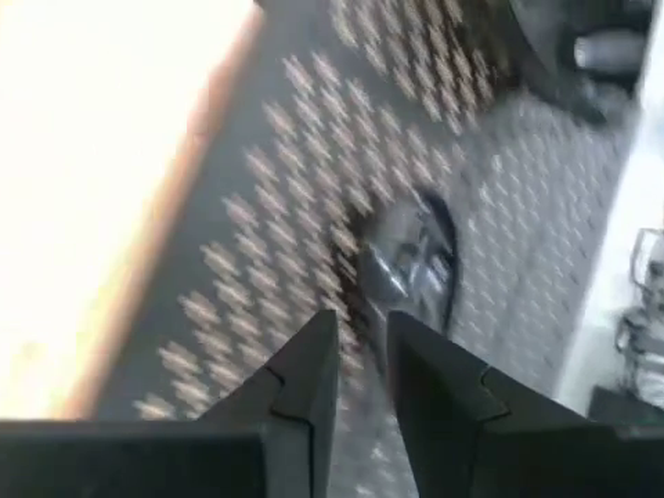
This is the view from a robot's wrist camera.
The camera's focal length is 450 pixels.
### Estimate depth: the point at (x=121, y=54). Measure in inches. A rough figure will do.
Close to 10 inches.

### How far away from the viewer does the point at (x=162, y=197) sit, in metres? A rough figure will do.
0.27 metres or so.

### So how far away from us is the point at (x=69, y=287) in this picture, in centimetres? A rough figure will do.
Around 25 centimetres.

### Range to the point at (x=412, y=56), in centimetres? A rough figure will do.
That's 17 centimetres.

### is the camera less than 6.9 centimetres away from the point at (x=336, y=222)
Nope.

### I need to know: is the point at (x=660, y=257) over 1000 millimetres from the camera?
Yep.

